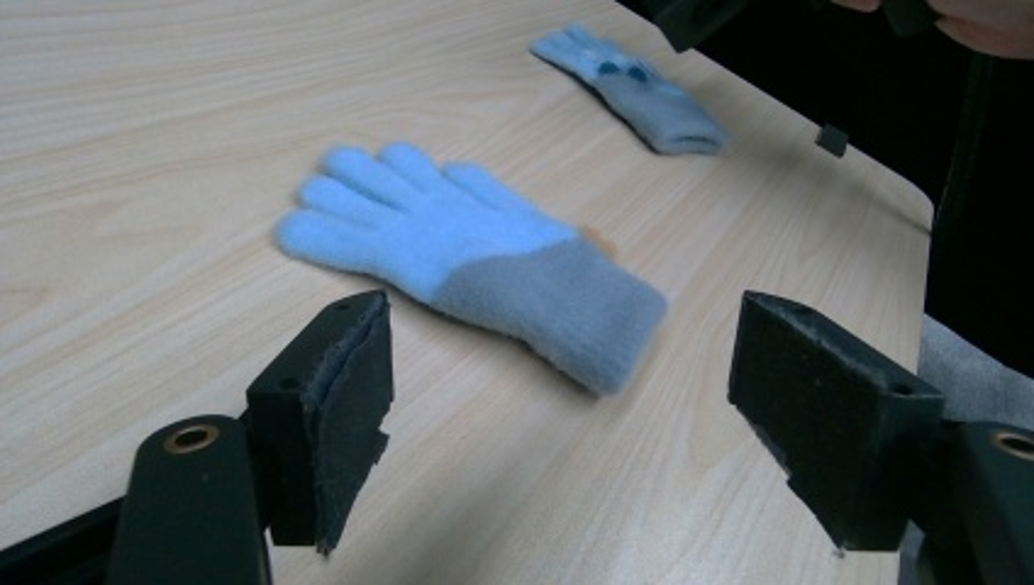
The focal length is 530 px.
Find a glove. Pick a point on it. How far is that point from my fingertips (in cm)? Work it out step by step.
Where the fingertips would meet: at (562, 327), depth: about 11.4 cm
Glove: at (425, 225), depth: about 18.6 cm
Forward = object depth - fingertip depth = 18.6 - 11.4 = 7.2 cm
Right of the fingertips: about -4.2 cm
Down from the fingertips: about -3.1 cm
Straight-line distance = sqrt(forward^2 + right^2 + down^2) = sqrt(7.2^2 + (-4.2)^2 + (-3.1)^2) = 8.9 cm
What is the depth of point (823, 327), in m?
0.08
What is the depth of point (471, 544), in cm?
13.2
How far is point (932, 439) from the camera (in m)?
0.07
